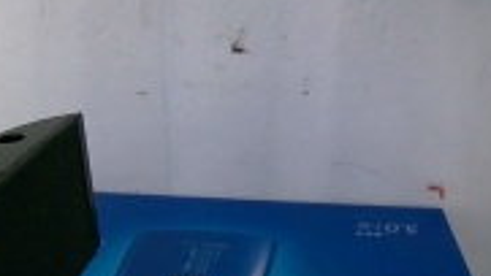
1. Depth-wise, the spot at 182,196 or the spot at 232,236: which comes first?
That would be the spot at 232,236.
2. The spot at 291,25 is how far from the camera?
Roughly 30.4 cm from the viewpoint.
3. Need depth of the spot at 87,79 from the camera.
It's roughly 32.7 cm from the lens.
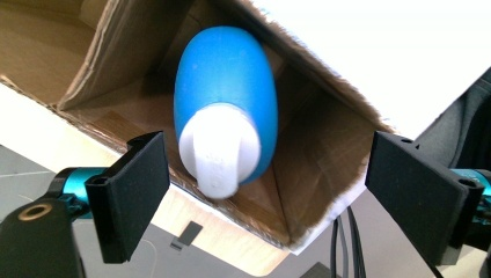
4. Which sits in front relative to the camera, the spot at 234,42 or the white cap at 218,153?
Going with the white cap at 218,153.
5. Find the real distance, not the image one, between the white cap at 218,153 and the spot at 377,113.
That's roughly 8.3 cm.
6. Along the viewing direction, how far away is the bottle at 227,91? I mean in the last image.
Roughly 10.9 cm.
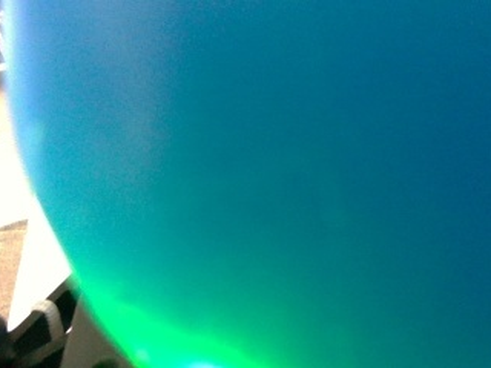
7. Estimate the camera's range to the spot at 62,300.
8.1 cm.
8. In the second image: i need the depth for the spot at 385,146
Close to 9.1 cm.
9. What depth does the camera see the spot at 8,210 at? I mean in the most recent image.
It's about 109.3 cm away.
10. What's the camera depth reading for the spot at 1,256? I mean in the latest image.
28.9 cm.
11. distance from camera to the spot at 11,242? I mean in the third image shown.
Somewhere near 30.2 cm.
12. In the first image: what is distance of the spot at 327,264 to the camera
It's roughly 26.8 cm from the lens.
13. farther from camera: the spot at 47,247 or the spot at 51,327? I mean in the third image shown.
The spot at 47,247 is farther.
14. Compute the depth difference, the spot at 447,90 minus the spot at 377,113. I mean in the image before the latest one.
I'd say 16.1 cm.
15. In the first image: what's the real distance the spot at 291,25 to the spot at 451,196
13.1 cm
